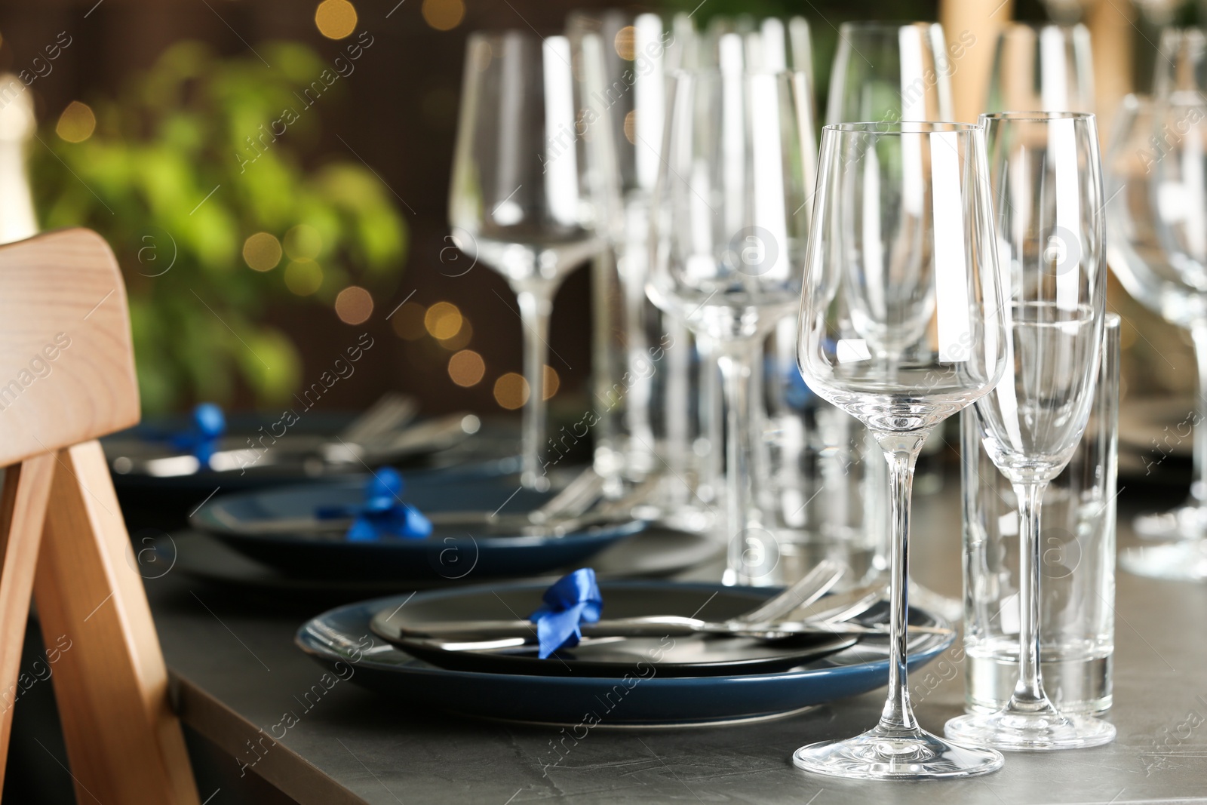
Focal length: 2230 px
distance from camera to the black plate located at (259, 576)?
A) 167.0 centimeters B) 390.5 centimeters C) 109.2 centimeters D) 255.4 centimeters
=> C
Which one is deeper in the image, the blue satin ribbon located at (380, 512) or the navy blue plate located at (603, 693)?
A) the blue satin ribbon B) the navy blue plate
=> A
Let me know the length of the navy blue plate located at (603, 693).
A) 25.3 centimeters B) 15.7 centimeters C) 6.1 centimeters D) 9.8 centimeters
=> A
